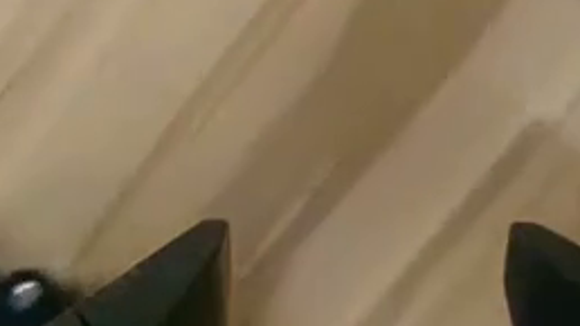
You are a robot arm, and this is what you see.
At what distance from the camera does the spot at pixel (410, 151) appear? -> 0.263 metres
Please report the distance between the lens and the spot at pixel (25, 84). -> 0.296 metres
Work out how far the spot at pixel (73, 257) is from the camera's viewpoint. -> 0.297 metres
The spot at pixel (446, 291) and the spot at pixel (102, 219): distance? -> 0.136 metres
